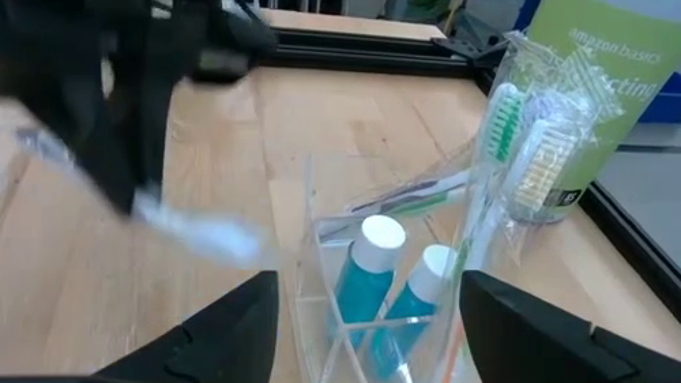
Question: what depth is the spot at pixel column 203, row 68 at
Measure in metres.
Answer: I'd say 0.250 metres.

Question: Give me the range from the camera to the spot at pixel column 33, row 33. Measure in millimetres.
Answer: Depth: 157 millimetres.

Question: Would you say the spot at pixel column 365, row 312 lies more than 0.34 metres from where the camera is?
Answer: Nope.

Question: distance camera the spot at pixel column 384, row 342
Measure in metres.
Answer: 0.230 metres.

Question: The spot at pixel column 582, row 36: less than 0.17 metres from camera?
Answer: Nope.

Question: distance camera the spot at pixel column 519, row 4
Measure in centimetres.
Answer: That's 336.4 centimetres.

